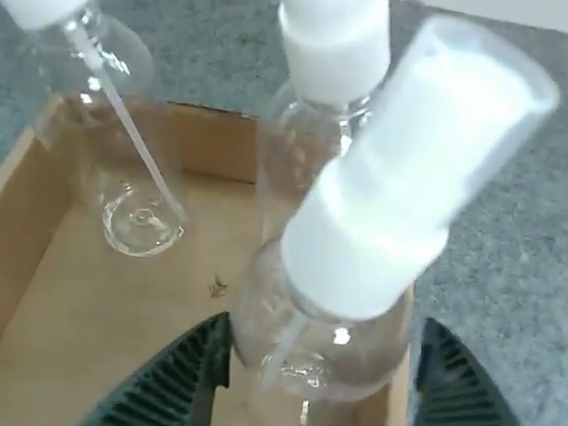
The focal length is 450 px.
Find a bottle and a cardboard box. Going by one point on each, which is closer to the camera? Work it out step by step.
Bottle: at (94, 65), depth ≈ 12.2 cm
Cardboard box: at (56, 315), depth ≈ 18.5 cm
Depths: 12.2 < 18.5
Answer: bottle
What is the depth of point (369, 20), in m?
0.087
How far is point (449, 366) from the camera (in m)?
0.102
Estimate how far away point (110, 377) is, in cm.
17.5
